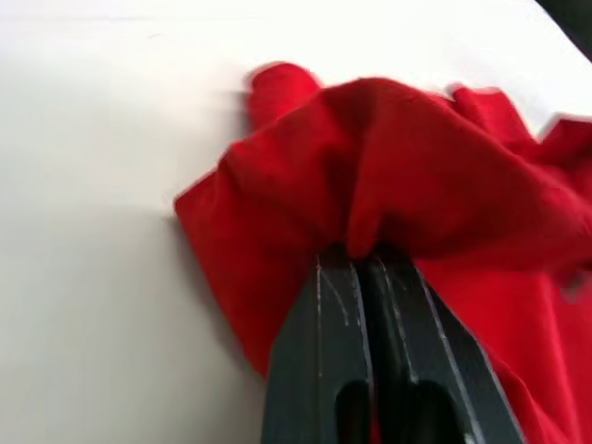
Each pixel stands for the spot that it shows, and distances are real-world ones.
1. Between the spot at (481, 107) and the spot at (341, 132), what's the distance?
~16.6 centimeters
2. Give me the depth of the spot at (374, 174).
Close to 7.9 centimeters.
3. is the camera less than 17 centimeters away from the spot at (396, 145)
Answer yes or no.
yes
